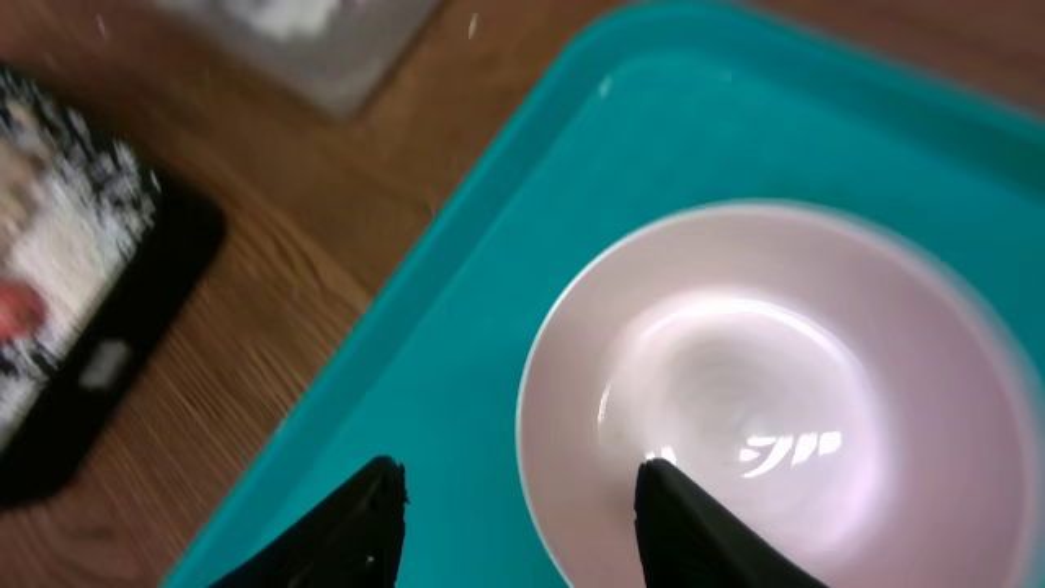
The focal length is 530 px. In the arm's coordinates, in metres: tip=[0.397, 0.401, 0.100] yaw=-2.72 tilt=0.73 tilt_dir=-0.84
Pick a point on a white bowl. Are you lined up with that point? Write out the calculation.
White bowl: pixel (763, 350)
Spot straight below the gripper: (575, 467)
Offset right in the image ~ 0.057 m
Offset up in the image ~ 0.036 m
Image right, in the arm's axes = (cos(yaw), sin(yaw)) = (cos(-2.72), sin(-2.72)) = (-0.912, -0.409)
Image up, in the arm's axes = (-sin(yaw), cos(yaw)) = (0.409, -0.912)
Move = offset right * image right + offset up * image up = 0.057 * (-0.912, -0.409) + 0.036 * (0.409, -0.912) = (-0.037, -0.056) m
Goal = tip + move = (0.397, 0.401) + (-0.037, -0.056) = (0.360, 0.345) m
Length of the move = sqrt((-0.037)**2 + (-0.056)**2) = 0.067 m
Lined up (within 0.02 m)? 0.067 >= 0.02, so no
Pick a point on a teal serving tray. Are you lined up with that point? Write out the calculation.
Teal serving tray: pixel (698, 106)
Spot straight below the gripper: (575, 467)
Offset right in the image ~ 0.045 m
Offset up in the image ~ 0.134 m
Image right, in the arm's axes = (cos(yaw), sin(yaw)) = (cos(-2.72), sin(-2.72)) = (-0.912, -0.409)
Image up, in the arm's axes = (-sin(yaw), cos(yaw)) = (0.409, -0.912)
Move = offset right * image right + offset up * image up = 0.045 * (-0.912, -0.409) + 0.134 * (0.409, -0.912) = (0.014, -0.141) m
Goal = tip + move = (0.397, 0.401) + (0.014, -0.141) = (0.411, 0.260) m
Length of the move = sqrt(0.014**2 + (-0.141)**2) = 0.142 m
Lined up (within 0.02 m)? 0.142 >= 0.02, so no
